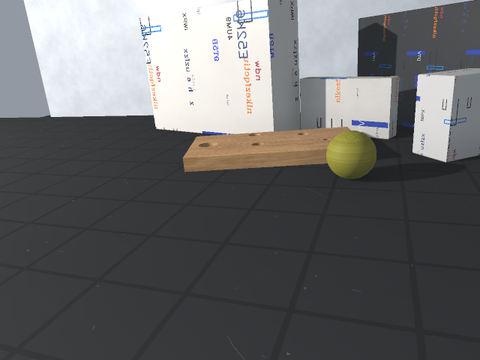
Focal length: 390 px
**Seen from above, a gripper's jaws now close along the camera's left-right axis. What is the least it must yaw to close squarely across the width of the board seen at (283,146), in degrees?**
86 degrees

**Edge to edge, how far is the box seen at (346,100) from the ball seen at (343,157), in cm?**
13 centimetres

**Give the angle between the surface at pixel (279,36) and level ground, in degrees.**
90 degrees

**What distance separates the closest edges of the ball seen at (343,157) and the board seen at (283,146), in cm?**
3 centimetres

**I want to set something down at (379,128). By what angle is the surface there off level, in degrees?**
90 degrees

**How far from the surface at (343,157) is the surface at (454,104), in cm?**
12 centimetres

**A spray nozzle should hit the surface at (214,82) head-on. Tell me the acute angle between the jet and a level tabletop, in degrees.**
0 degrees

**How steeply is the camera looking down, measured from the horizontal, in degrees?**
19 degrees

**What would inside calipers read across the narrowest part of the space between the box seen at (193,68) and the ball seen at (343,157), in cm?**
15 centimetres

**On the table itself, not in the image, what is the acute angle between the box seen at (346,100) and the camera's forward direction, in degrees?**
46 degrees

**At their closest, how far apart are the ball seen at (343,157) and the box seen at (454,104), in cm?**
8 centimetres

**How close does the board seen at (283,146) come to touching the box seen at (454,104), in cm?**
5 centimetres

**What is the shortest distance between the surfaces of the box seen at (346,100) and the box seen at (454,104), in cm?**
6 centimetres

